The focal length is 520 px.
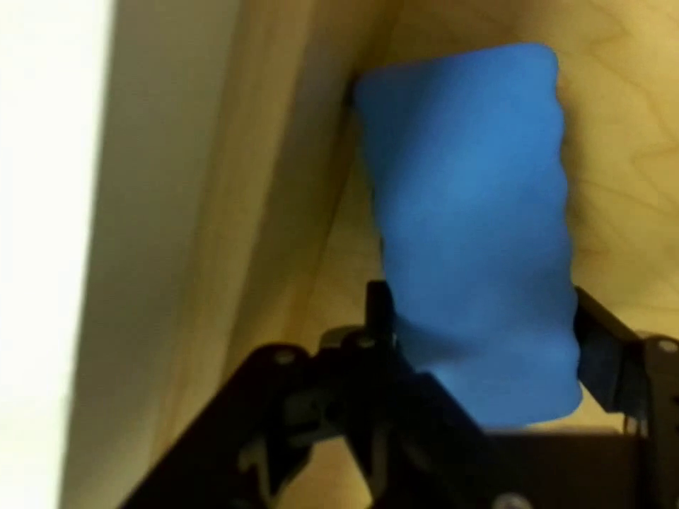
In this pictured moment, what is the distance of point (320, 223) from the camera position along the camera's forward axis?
17.9 centimetres

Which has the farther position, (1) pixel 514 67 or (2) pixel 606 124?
(2) pixel 606 124

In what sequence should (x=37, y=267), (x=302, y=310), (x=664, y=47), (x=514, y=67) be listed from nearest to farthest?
(x=37, y=267)
(x=514, y=67)
(x=664, y=47)
(x=302, y=310)

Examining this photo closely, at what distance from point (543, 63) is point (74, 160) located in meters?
0.117

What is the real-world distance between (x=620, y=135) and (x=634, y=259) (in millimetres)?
45

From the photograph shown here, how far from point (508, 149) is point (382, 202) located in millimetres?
37

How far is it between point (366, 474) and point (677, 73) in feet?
0.495

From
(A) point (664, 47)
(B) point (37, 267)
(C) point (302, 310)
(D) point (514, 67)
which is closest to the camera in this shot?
(B) point (37, 267)

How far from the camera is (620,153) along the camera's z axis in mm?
168

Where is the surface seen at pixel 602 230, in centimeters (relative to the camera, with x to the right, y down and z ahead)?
(9.3, -0.9, 17.8)

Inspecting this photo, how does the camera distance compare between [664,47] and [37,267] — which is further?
[664,47]

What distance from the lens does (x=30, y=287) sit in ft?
0.220

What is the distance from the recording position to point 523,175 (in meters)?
0.138

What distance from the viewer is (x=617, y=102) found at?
16.2cm

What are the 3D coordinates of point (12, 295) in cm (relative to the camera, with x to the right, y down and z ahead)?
(-4.0, 0.5, 6.8)

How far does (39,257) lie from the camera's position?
6.5 centimetres

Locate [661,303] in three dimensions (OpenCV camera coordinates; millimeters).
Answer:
(118, 18, 182)

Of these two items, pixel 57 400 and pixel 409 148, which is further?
pixel 409 148

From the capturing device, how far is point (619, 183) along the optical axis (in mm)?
171

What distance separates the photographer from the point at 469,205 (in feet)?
0.458

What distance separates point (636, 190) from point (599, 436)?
111 millimetres

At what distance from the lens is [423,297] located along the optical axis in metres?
0.145

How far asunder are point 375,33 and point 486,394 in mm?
113
